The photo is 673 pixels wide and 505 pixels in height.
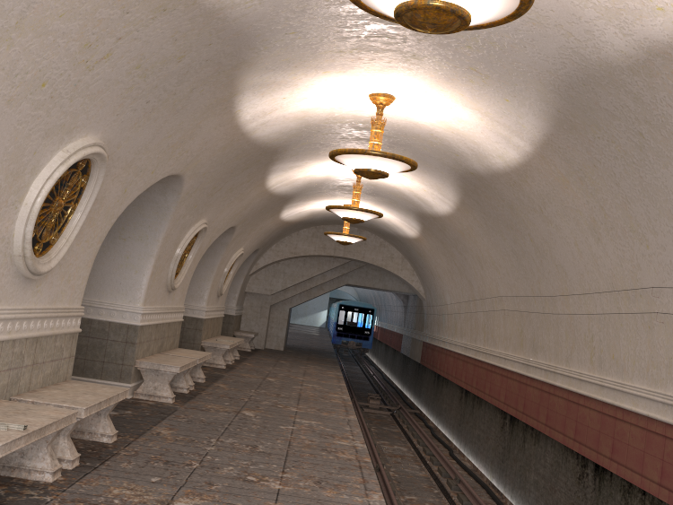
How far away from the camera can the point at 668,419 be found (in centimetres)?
714

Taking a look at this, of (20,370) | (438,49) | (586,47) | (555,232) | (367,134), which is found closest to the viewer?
(586,47)

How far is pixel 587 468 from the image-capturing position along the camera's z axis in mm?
9293

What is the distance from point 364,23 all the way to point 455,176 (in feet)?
17.0

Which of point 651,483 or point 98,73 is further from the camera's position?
point 651,483

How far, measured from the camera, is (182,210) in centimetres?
1059

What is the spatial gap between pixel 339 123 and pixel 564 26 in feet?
16.0

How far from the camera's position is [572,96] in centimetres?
675

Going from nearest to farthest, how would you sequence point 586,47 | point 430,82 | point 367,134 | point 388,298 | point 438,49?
point 586,47, point 438,49, point 430,82, point 367,134, point 388,298

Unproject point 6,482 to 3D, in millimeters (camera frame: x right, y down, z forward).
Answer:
(-2370, 1651, 5679)

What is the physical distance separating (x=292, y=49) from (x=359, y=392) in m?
21.1

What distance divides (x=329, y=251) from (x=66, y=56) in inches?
726

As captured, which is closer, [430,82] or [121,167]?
[121,167]

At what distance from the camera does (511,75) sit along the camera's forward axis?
7.14 metres

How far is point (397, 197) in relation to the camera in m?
15.7

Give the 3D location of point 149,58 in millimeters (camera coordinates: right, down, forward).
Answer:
(-1395, -1445, 5902)

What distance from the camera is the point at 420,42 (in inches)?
279

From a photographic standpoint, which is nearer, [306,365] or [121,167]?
[121,167]

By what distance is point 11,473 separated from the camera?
584cm

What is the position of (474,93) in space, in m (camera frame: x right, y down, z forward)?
(1.38, -1.60, 8.02)

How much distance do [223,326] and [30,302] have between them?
16.2 metres

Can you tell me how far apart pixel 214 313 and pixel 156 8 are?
43.6 ft

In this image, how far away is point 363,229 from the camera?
75.8 ft
